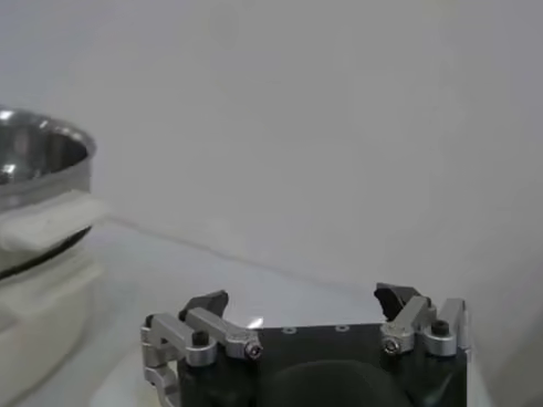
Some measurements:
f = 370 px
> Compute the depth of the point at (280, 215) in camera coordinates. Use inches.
23.6 inches
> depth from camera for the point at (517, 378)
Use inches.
23.0 inches
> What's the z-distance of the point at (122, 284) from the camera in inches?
21.3 inches
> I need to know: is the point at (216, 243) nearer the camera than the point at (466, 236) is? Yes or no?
no
